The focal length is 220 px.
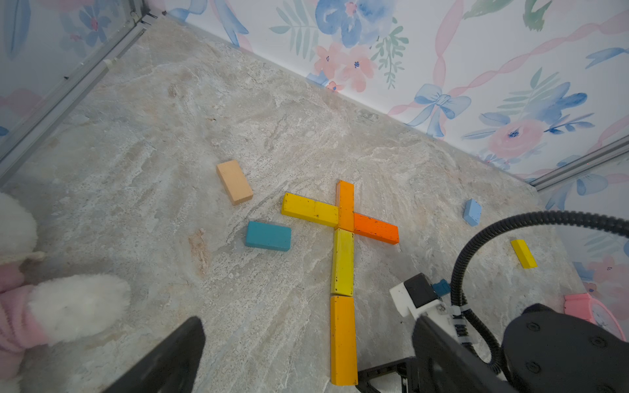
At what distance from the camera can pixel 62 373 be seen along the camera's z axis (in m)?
0.19

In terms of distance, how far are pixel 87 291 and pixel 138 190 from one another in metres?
0.12

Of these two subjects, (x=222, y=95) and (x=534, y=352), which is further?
(x=222, y=95)

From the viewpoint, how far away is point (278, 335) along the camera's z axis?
0.26 metres

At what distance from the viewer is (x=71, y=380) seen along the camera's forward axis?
188 mm

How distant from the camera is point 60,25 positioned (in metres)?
0.32

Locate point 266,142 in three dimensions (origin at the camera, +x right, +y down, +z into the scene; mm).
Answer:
(-74, -91, 377)

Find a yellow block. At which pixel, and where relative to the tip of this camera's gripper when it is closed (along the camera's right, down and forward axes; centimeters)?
(342, 262), offset (4.6, 3.5, 22.2)

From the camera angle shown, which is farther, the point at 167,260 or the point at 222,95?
the point at 222,95

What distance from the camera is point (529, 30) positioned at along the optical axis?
0.42 meters

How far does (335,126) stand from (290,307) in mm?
337

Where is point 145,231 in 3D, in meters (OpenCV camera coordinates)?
(-0.191, 0.034, 0.255)

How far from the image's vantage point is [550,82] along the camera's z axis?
0.49 metres

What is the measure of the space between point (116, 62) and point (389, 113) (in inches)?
22.18

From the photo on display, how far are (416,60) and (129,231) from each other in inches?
23.18

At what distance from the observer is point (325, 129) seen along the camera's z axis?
446 millimetres

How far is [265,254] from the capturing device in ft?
0.97

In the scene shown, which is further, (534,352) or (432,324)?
(534,352)
